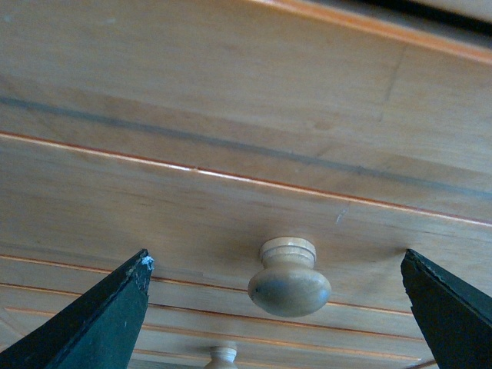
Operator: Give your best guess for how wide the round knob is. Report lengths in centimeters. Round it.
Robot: 2 cm
